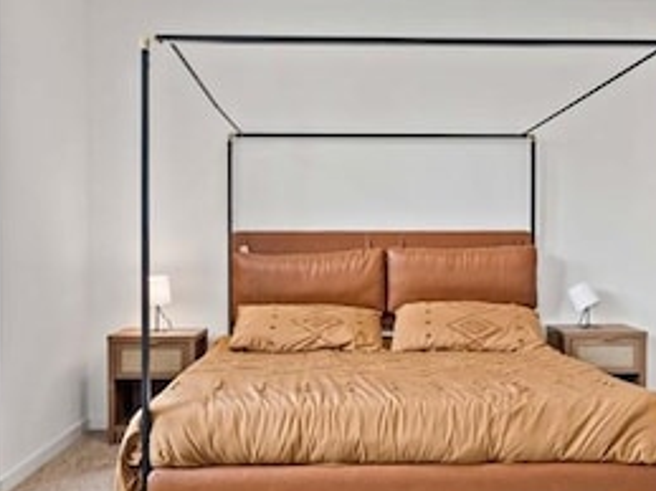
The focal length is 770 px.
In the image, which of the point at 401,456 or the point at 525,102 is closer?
the point at 401,456

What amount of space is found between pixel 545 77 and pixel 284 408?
320cm

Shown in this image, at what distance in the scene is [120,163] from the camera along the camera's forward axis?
4821 millimetres

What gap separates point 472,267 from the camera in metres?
4.48

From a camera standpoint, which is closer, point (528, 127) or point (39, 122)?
point (39, 122)

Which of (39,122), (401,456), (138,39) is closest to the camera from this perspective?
(401,456)

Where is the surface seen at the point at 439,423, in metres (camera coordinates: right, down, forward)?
(0.39, 0.62, 2.64)

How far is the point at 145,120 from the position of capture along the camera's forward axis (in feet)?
8.84

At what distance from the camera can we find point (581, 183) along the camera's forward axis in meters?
4.89

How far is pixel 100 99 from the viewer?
4840mm

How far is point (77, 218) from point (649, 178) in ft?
11.7

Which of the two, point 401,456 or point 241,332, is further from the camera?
point 241,332

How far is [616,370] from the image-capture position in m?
4.44

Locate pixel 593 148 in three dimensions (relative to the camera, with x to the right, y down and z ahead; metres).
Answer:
(1.72, -0.63, 4.90)

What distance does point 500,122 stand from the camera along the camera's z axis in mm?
4910

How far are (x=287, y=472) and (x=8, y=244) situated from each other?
1.85 metres

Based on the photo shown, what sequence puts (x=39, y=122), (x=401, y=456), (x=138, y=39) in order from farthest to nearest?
(x=138, y=39), (x=39, y=122), (x=401, y=456)

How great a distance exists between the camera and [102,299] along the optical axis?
483 centimetres

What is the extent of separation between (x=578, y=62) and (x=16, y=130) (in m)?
3.38

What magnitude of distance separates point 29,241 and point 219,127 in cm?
147

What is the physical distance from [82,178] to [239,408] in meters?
2.56

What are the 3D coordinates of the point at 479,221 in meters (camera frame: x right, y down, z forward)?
(0.98, -0.15, 4.87)

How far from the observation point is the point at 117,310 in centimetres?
483
